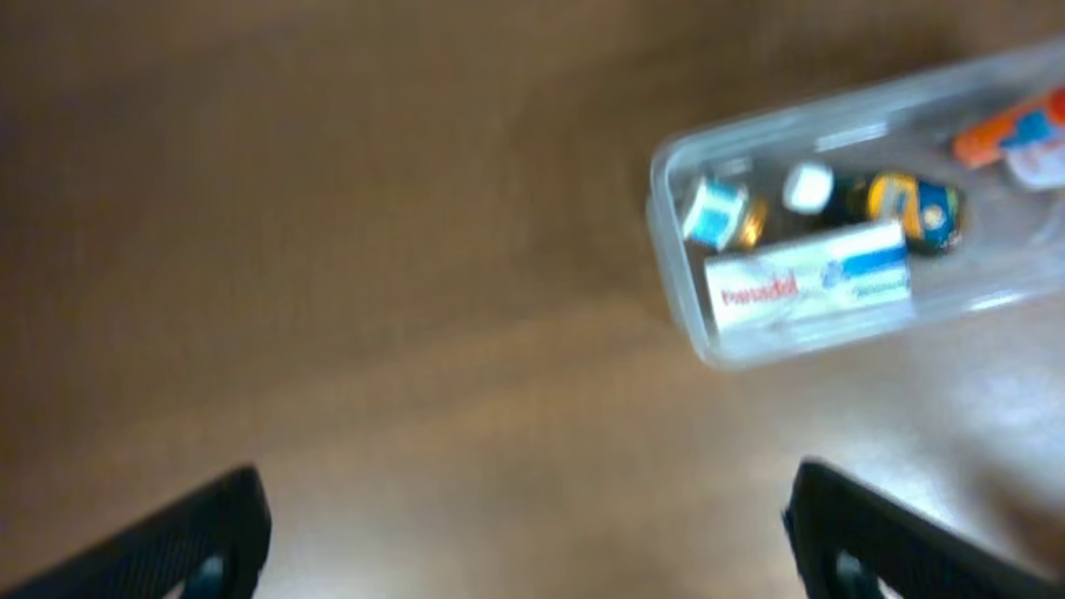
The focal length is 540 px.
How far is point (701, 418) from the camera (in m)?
0.402
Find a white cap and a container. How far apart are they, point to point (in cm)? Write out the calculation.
White cap: at (807, 183), depth: about 36.6 cm
Container: at (882, 127), depth: about 39.6 cm
Gap across the image: about 8.7 cm
Depth gap = 39.6 - 36.6 = 3.0 cm
Straight-line distance = sqrt(gap across the image^2 + depth gap^2) = sqrt(8.7^2 + 3.0^2) = 9.2 cm
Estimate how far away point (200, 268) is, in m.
0.413
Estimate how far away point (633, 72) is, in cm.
40.2
